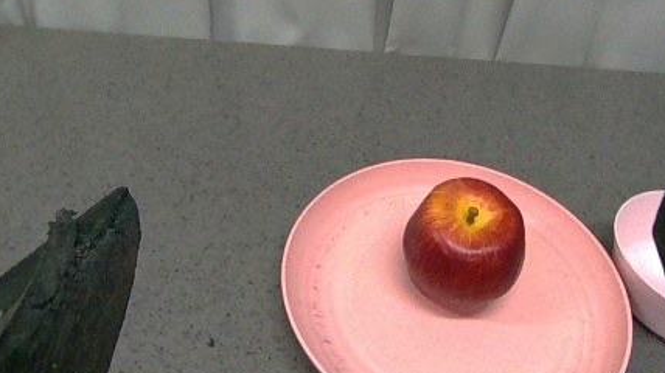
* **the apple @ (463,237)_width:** 7 centimeters
